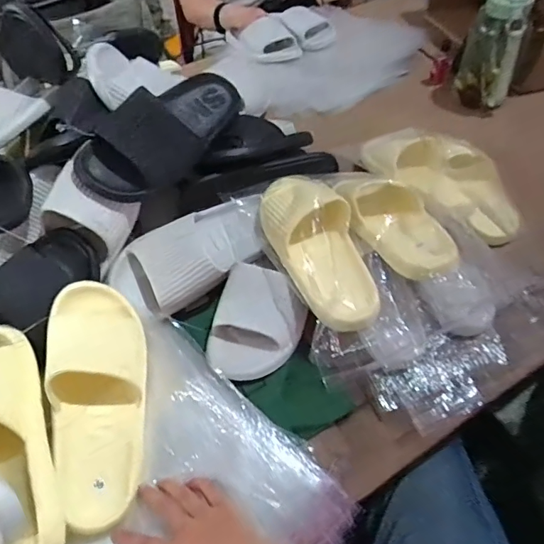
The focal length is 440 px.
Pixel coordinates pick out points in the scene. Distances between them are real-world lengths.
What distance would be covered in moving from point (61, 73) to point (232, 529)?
24.76 inches

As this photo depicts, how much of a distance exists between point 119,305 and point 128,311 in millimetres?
13

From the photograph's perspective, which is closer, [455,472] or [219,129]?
[455,472]

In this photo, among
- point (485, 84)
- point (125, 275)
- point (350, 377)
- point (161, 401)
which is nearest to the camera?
point (350, 377)

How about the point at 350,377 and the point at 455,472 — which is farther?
the point at 455,472

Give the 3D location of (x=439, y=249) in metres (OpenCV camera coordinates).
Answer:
(0.206, -0.028, 0.542)

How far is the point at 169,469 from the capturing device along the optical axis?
19.08 inches

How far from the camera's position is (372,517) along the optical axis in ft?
1.86

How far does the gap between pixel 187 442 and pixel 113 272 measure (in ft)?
0.78

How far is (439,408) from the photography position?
0.51 metres

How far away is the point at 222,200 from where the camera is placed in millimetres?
638

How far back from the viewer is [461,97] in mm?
841

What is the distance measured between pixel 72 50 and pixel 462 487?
2.682 feet

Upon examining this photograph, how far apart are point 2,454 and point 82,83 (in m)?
0.49

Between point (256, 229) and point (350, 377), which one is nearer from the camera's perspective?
point (350, 377)

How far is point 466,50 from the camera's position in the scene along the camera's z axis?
31.87 inches

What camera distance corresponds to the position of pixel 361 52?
3.168 feet

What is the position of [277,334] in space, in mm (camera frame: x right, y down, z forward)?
(7, 80, 563)

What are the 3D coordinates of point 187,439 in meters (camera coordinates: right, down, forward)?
(-0.096, 0.190, 0.498)

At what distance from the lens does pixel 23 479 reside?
436mm

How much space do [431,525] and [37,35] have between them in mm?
821

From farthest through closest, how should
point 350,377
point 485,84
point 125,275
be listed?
1. point 485,84
2. point 125,275
3. point 350,377

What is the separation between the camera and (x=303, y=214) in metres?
0.57
